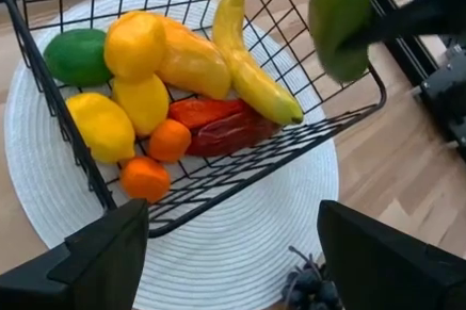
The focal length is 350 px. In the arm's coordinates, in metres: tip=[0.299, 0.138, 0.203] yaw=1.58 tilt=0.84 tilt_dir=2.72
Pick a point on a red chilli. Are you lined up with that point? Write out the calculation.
Red chilli: at (223, 131)
Spot straight below the gripper: (112, 269)
Offset right in the picture ≈ 0.089 m
Offset up in the picture ≈ 0.134 m
Picture right, in the arm's axes = (cos(yaw), sin(yaw)) = (cos(1.58), sin(1.58)) = (-0.009, 1.000)
Picture up, in the arm's axes = (-sin(yaw), cos(yaw)) = (-1.000, -0.009)
Move = offset right × picture right + offset up × picture up = 0.089 × (-0.009, 1.000) + 0.134 × (-1.000, -0.009) = (-0.135, 0.088) m
Goal = tip + move = (0.299, 0.138) + (-0.135, 0.088) = (0.164, 0.226) m
Length of the move = √((-0.135)² + 0.088²) = 0.161 m
Lined up (within 0.02 m)? 0.161 ≥ 0.02, so no
